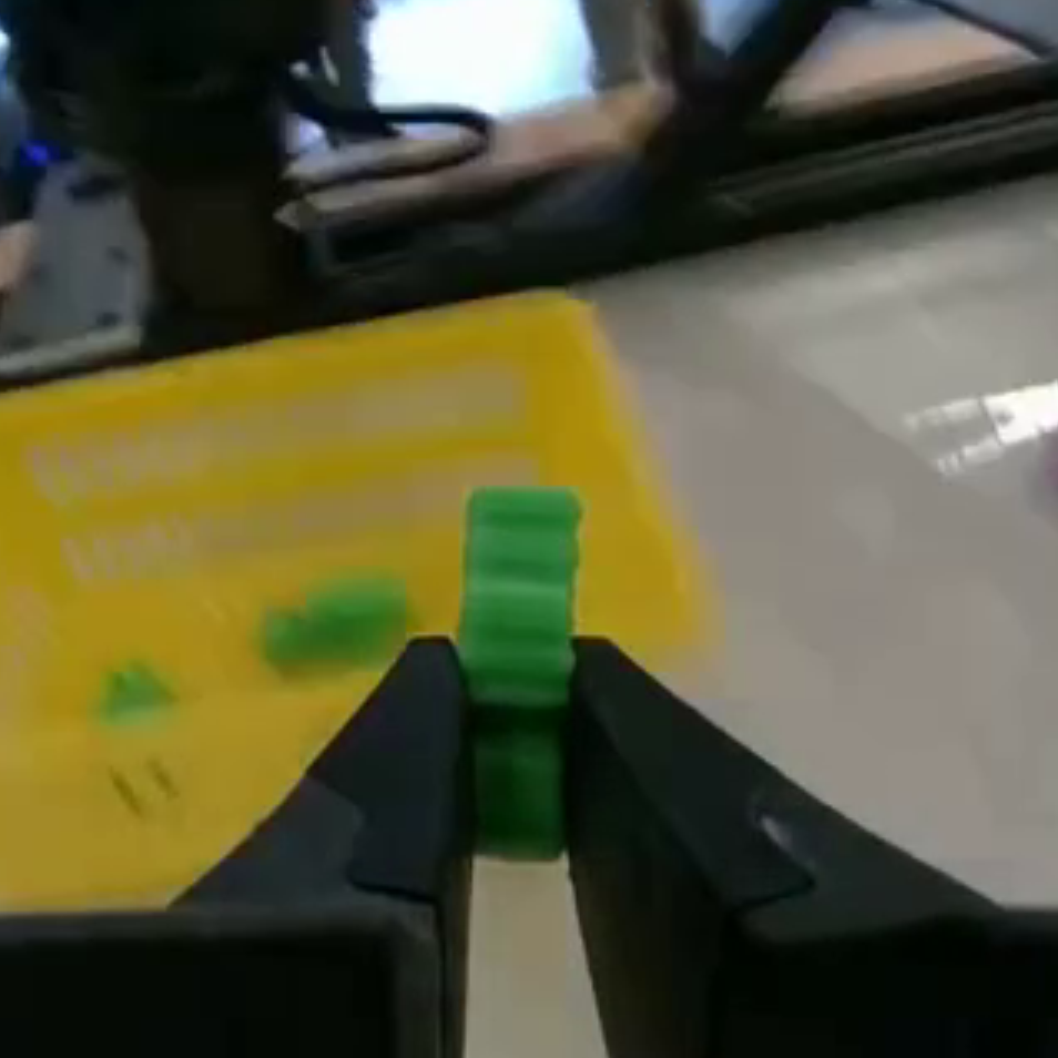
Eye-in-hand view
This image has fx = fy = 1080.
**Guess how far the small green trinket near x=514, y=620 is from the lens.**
3.9 inches

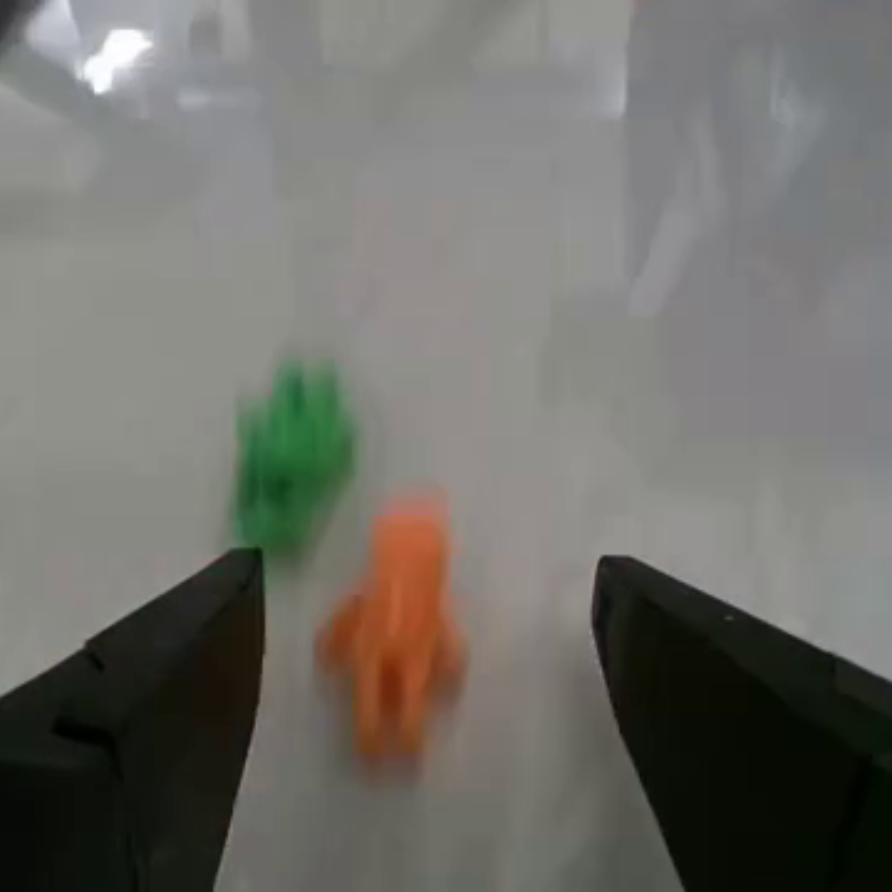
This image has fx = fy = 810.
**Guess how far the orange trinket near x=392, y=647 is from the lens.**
4.7 inches

